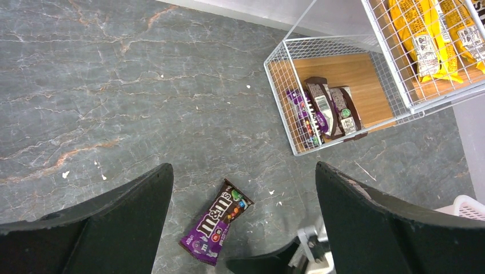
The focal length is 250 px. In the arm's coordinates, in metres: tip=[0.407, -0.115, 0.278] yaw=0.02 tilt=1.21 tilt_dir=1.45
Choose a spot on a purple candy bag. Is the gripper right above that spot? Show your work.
Purple candy bag: pixel (201, 242)
Going straight down, the gripper lands at: (186, 197)
Gap right in the picture ≈ 0.021 m
Gap up in the picture ≈ -0.065 m
Picture right, in the arm's axes = (cos(yaw), sin(yaw)) = (cos(0.02), sin(0.02)) = (1.000, 0.020)
Picture up, in the arm's axes = (-sin(yaw), cos(yaw)) = (-0.020, 1.000)
Move = gap right × picture right + gap up × picture up = 0.021 × (1.000, 0.020) + (-0.065) × (-0.020, 1.000) = (0.022, -0.065) m
Target = tip + move = (0.407, -0.115) + (0.022, -0.065) = (0.429, -0.180) m
Length of the move = √(0.022² + (-0.065)²) = 0.069 m
Lined up (within 0.02 m)? 0.069 ≥ 0.02, so no
